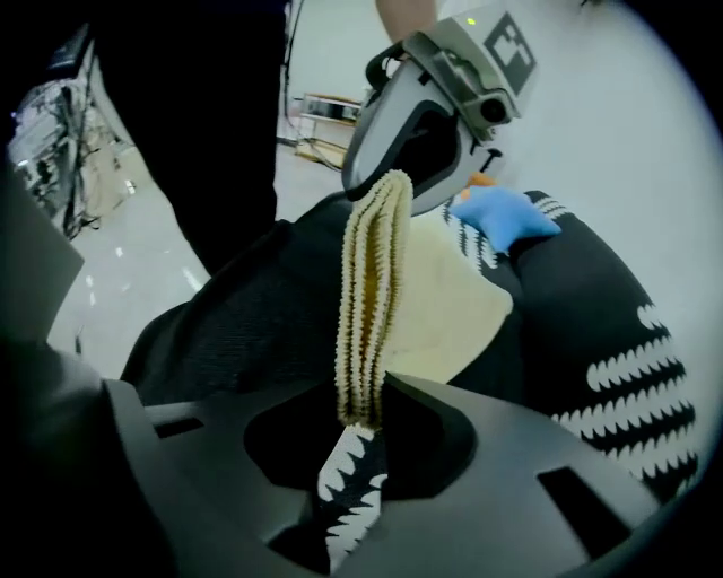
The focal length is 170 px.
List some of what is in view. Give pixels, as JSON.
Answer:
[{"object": "bunched waistband", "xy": [368, 282]}]

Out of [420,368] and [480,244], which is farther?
[480,244]

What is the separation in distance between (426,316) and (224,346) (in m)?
0.234

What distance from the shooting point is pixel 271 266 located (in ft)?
0.717

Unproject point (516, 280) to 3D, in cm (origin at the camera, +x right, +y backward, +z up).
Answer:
(42.0, -37.4, 2.1)

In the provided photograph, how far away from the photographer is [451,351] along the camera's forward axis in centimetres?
18.3

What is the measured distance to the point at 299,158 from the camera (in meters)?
1.491

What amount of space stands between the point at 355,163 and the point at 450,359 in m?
0.207

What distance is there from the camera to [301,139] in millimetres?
1484

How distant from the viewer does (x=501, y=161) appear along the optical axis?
3.122ft

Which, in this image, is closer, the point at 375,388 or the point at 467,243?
the point at 375,388

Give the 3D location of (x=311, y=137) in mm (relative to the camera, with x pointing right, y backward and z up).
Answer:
(-574, -1484, 1674)

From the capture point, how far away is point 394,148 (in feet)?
0.267

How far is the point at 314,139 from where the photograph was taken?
1494mm

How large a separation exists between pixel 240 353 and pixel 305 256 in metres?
0.155

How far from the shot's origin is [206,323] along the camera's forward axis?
0.492 feet

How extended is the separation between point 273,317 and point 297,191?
50.63 inches

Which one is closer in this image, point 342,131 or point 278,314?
point 278,314
